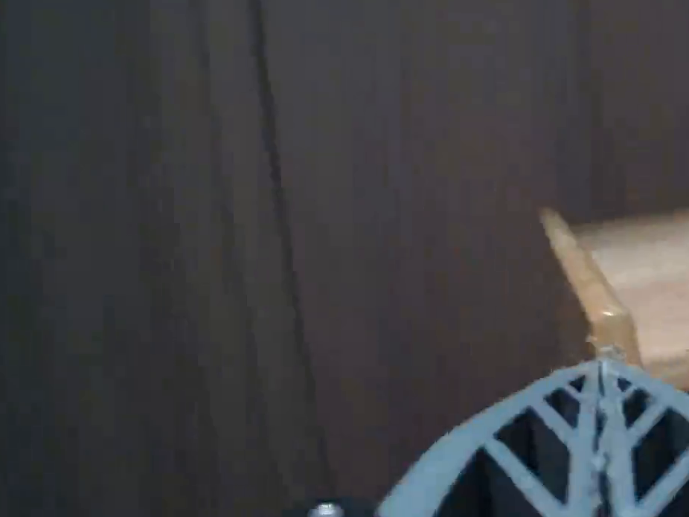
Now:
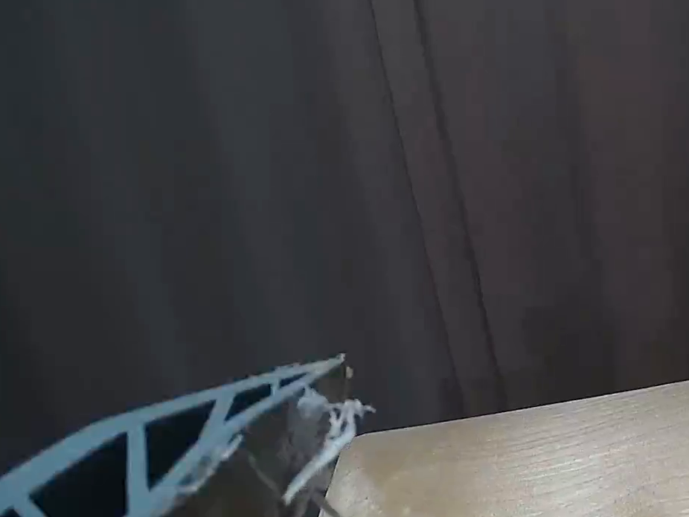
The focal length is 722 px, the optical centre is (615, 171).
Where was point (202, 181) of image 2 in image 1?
[46, 412]
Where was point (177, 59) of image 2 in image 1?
[27, 282]
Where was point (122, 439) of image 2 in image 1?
on the gripper
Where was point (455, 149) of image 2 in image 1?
[319, 387]
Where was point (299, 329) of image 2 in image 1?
out of view
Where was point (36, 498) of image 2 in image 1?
on the gripper
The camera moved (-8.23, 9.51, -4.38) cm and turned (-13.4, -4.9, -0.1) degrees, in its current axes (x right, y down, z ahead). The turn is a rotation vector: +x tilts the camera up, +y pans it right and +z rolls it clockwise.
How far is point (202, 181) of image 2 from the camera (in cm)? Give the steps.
Same point in image 1: (46, 412)
Lens distortion: too large to triangulate
Depth by eye ≈ 104.9 cm
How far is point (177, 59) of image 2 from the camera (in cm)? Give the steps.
Same point in image 1: (27, 282)
Lens distortion: too large to triangulate
Depth by eye ≈ 100.2 cm
